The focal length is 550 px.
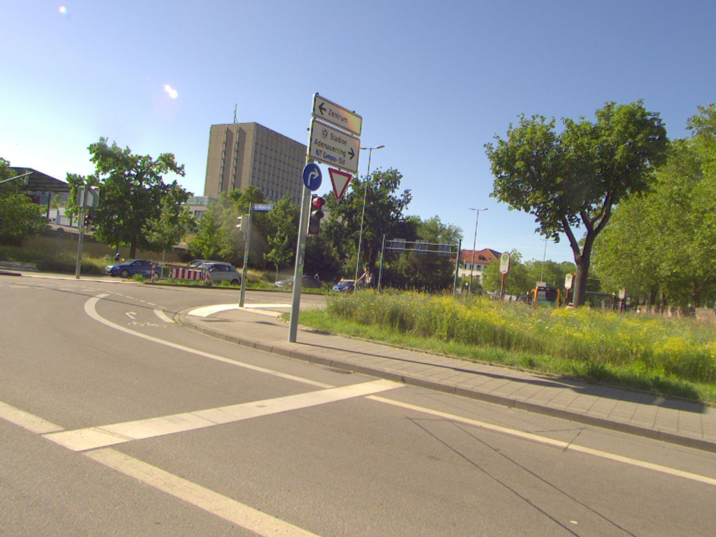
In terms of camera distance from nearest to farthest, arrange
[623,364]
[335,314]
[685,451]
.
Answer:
[685,451]
[623,364]
[335,314]

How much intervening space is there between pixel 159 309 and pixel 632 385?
12874mm

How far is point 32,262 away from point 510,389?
44369 mm

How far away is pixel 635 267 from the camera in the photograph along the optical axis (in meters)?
53.6

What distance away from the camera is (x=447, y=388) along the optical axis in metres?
9.20

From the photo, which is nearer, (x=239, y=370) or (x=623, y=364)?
(x=239, y=370)

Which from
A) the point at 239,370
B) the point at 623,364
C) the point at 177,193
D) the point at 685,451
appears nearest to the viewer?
the point at 685,451

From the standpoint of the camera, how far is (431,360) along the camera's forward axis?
38.5 ft

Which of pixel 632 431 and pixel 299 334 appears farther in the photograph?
pixel 299 334

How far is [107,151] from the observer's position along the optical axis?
52127 millimetres

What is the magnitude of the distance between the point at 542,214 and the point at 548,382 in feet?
56.4

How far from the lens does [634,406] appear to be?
9.13 metres

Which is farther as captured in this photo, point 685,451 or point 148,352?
point 148,352

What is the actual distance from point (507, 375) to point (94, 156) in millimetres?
50253

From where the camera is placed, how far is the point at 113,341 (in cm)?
1009

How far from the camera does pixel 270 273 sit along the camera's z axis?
67.9m

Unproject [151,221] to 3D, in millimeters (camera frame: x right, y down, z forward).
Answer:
(-20620, -4526, 55172)

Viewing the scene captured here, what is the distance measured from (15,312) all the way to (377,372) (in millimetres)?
8404

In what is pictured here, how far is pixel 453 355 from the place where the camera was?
12.4 meters

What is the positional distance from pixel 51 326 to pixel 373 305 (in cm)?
794

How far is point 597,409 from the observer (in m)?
8.55

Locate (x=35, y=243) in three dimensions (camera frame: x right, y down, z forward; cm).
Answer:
(-3274, -246, 5600)

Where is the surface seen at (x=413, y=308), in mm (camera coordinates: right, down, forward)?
(1544, 1087, 15309)
